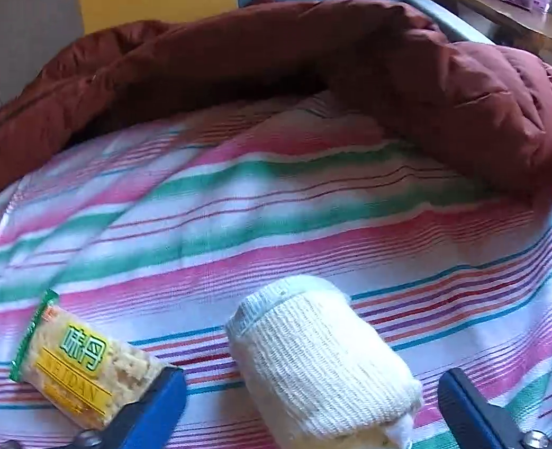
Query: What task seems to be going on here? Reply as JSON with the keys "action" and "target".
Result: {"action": "reaching to pick up", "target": "rolled white knitted item"}
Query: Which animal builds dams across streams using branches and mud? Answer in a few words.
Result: The beaver
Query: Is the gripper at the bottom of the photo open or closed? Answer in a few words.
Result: It is open
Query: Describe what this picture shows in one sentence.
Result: A gripper reaches over a colourful striped cloth holding a rolled white knitted item and a wrapped snack, with a puffy maroon garment or cover behind them.
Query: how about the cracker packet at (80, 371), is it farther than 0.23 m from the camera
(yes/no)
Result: No
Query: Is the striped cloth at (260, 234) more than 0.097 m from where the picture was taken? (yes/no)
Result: Yes
